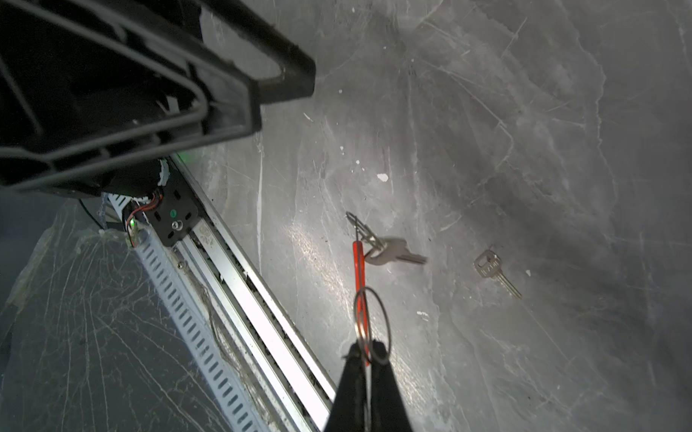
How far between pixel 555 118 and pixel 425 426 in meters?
0.325

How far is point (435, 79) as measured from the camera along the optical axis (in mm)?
284

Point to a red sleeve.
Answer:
(359, 266)

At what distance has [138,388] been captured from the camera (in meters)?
0.361

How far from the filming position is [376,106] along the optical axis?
0.303m

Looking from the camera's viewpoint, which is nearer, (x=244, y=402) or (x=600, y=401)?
(x=600, y=401)

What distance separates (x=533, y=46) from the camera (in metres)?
0.255

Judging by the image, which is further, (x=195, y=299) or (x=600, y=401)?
(x=195, y=299)

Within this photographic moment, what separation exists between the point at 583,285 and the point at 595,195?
0.270 ft

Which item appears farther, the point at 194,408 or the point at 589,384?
the point at 194,408

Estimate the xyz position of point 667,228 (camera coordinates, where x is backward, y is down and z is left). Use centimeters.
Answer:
(-20.9, 1.1, -29.5)

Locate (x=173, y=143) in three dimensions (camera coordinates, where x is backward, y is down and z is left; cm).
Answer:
(-8.0, -2.0, 5.1)

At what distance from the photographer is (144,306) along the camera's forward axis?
1.220ft

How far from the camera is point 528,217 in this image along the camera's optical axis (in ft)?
0.800

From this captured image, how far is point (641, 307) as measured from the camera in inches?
8.28

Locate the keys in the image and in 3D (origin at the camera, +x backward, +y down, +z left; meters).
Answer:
[394,254], at (-0.281, 0.040, -0.056)

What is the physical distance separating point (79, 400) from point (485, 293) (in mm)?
547

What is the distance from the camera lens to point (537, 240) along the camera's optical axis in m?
0.240

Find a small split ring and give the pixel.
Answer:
(372,325)

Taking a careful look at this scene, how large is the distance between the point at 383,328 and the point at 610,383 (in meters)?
0.208

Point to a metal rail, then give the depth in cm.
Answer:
(261, 305), 32.5 cm
